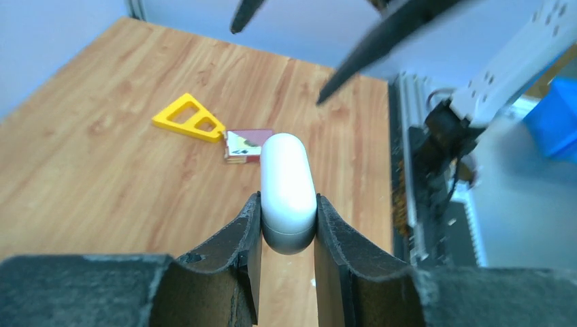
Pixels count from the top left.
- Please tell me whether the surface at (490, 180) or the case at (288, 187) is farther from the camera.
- The surface at (490, 180) is deeper.
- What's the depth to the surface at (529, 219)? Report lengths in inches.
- The camera is 22.2 inches from the surface at (529, 219).
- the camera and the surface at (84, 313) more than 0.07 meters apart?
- No
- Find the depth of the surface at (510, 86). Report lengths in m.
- About 0.423 meters from the camera.
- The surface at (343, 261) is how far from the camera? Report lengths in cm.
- Looks like 7.4 centimeters.
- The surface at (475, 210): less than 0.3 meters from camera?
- No
